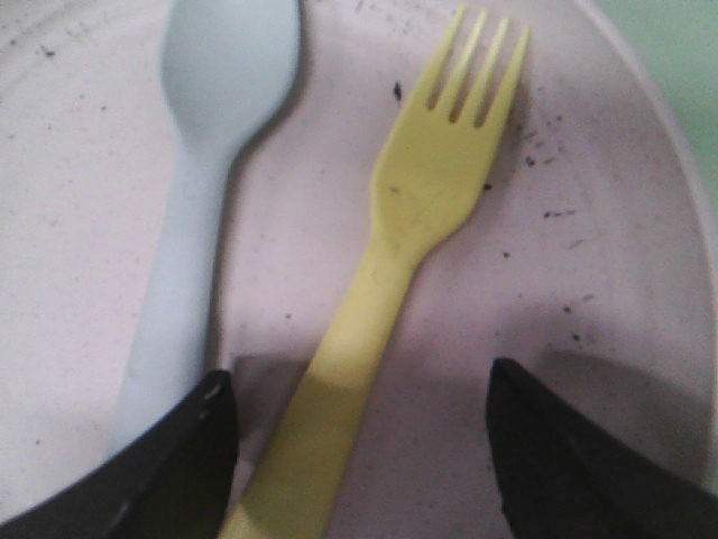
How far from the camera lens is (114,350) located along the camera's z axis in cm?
12.6

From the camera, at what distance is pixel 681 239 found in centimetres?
12.5

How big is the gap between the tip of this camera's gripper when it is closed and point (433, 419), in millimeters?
19

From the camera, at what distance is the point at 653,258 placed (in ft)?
0.411

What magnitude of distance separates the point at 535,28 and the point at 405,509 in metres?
0.115

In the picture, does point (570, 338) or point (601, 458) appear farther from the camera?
point (570, 338)

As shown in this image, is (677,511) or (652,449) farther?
(652,449)

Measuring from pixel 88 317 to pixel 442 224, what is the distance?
0.083 m

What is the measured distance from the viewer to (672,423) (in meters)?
0.119

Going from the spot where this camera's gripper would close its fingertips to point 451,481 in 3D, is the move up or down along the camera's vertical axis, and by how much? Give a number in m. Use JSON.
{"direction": "down", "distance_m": 0.019}

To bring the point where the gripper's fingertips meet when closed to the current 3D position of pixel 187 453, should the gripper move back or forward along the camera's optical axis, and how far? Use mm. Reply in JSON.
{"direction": "back", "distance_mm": 31}

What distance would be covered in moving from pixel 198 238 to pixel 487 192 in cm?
6.9

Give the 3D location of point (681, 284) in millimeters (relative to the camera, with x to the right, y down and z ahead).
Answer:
(72, 6, 123)

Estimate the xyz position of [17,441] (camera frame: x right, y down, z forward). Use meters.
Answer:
(-0.076, 0.042, 0.125)

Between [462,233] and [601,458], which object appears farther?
[462,233]

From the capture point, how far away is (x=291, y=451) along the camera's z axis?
117 mm

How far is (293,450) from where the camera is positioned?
0.117 m

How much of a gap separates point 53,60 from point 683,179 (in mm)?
148

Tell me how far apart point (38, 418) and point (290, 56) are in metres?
0.098

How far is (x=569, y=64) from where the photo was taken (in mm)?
132

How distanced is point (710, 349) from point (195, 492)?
0.106 meters

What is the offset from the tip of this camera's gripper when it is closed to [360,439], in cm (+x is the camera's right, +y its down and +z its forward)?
(-0.2, 1.0, 1.0)

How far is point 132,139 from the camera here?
0.130 meters

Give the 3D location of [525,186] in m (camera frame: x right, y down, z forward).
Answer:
(0.040, -0.016, 0.131)

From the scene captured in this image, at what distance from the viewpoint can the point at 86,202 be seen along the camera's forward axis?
0.129 meters
